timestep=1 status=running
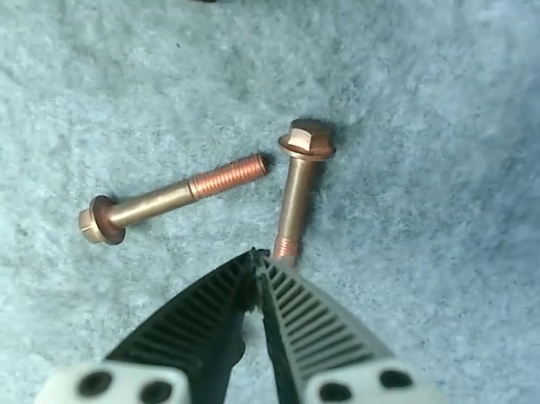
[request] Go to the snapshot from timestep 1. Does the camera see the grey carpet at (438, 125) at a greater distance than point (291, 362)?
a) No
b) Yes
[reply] b
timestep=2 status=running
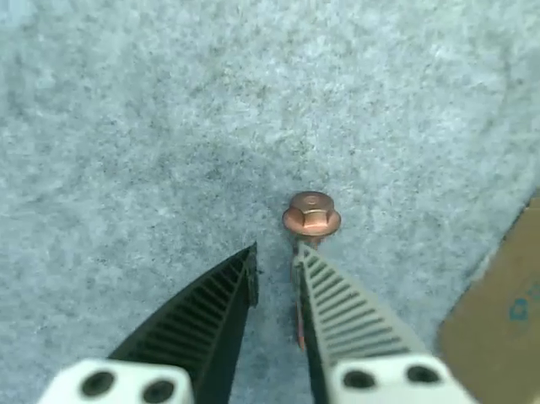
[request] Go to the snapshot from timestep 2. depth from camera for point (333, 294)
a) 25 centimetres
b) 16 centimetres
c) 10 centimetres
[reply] c
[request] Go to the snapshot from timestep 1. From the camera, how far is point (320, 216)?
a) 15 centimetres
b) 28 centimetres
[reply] a
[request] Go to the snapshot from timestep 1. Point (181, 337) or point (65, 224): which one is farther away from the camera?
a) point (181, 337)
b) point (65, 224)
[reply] b
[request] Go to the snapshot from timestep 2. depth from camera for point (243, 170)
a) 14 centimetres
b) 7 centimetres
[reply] a
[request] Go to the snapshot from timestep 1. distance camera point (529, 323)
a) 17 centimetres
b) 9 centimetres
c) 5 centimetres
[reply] a
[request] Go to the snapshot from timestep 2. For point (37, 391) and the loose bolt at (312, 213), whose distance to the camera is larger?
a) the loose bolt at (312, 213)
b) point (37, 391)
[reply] b
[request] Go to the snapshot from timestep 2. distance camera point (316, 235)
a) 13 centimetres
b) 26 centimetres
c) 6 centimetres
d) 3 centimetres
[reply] a
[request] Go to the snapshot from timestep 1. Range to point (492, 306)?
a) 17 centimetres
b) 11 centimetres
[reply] a
